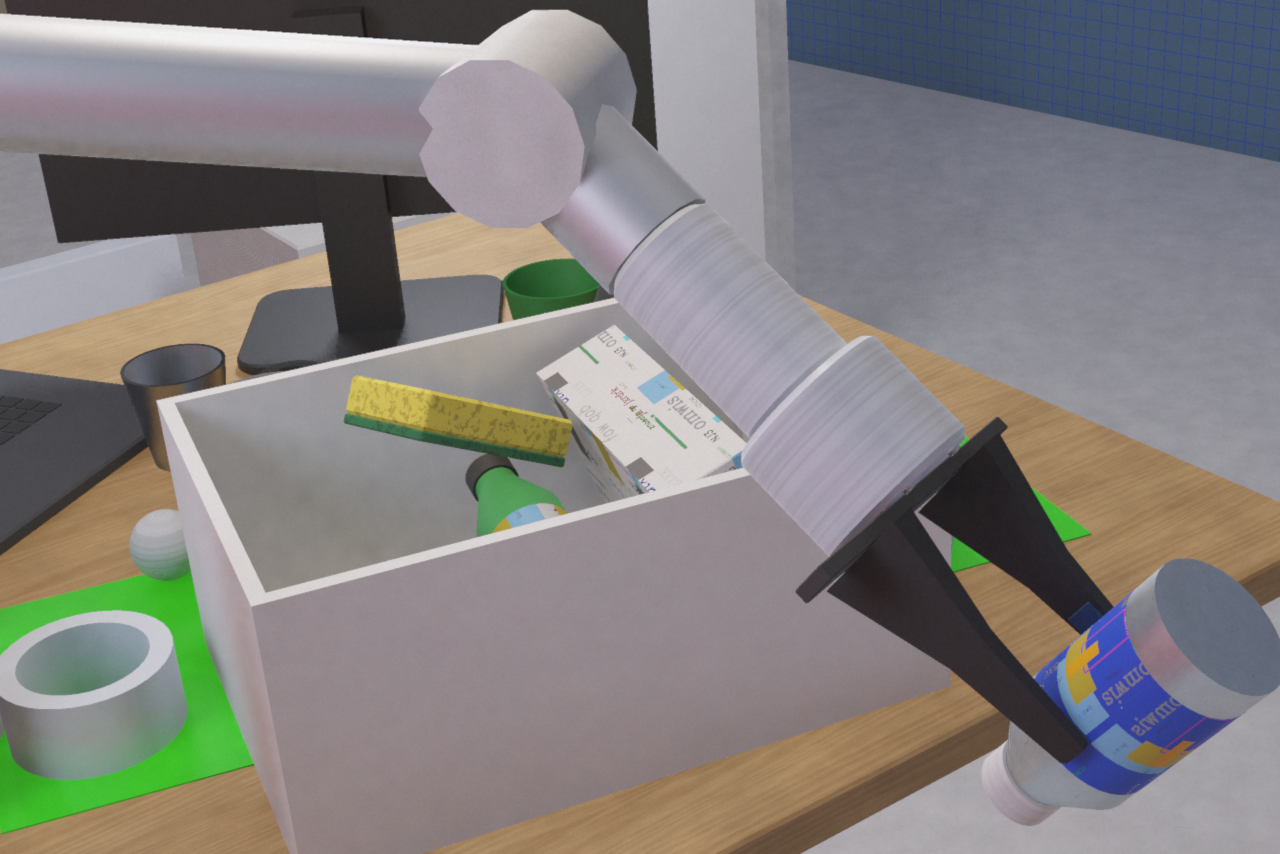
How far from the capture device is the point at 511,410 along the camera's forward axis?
105.8 cm

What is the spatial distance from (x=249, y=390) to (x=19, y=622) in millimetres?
249

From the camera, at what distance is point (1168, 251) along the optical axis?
13.353ft

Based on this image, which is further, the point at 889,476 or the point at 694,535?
the point at 694,535

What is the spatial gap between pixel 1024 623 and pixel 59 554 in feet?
2.148

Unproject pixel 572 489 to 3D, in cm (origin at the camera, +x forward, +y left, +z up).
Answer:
(122.1, 4.4, -4.1)

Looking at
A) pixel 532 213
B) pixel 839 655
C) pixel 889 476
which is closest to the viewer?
pixel 889 476

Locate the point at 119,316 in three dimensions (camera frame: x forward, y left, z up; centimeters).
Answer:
(168.2, 46.9, 10.0)

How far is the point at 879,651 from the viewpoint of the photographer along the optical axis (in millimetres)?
1042

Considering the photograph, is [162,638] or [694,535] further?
[162,638]

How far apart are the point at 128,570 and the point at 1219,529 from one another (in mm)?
725

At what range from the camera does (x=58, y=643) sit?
1.106 meters

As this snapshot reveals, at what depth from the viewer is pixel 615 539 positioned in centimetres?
94.3

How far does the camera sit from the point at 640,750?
3.289ft

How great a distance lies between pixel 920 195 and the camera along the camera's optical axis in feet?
14.765

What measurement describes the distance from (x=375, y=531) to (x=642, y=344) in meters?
0.207

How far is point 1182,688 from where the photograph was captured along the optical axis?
0.594m
